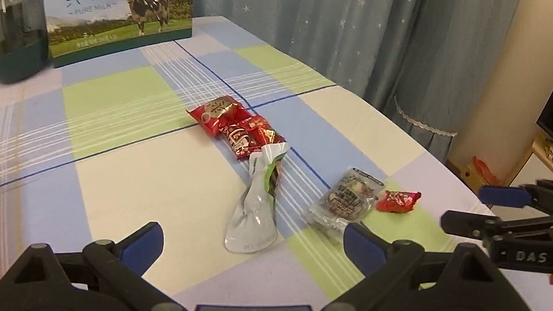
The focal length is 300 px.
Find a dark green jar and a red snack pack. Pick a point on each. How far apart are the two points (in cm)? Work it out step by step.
Dark green jar: at (8, 57), depth ≈ 34.1 cm
Red snack pack: at (223, 111), depth ≈ 31.8 cm
Gap across the image ≈ 38.4 cm
Depth gap = 34.1 - 31.8 = 2.3 cm
Total distance = sqrt(gap across the image^2 + depth gap^2) = sqrt(38.4^2 + 2.3^2) = 38.5 cm
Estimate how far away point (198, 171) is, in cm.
28.2
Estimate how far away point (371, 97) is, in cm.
137.0
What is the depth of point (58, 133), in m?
0.294
